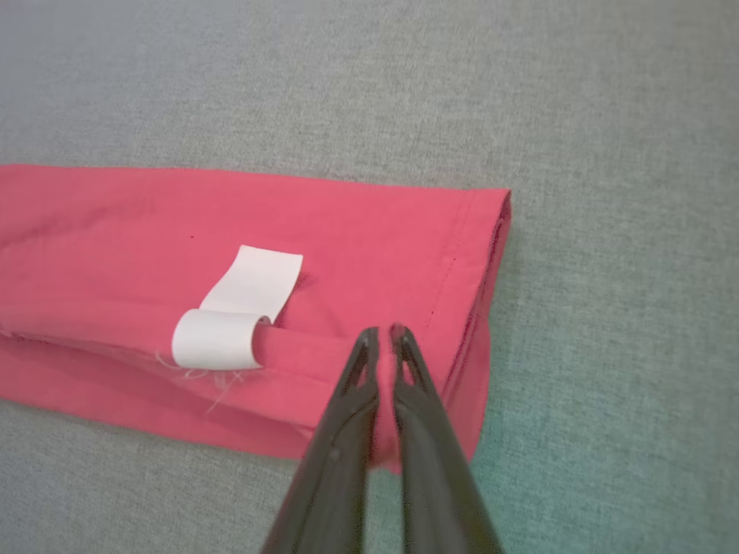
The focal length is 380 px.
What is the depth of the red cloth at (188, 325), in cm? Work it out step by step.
Actual span ~ 12.9 cm
Edges: (180, 439), (199, 170)
Span in pixels = sqrt((199 - 180)**2 + (439 - 170)**2) = 270 px
Depth = focal length * actual span / span in pixels = 380 * 12.9 / 270 = 18.2 cm
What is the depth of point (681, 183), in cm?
14.6
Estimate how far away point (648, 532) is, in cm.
12.2
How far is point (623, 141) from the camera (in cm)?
15.5
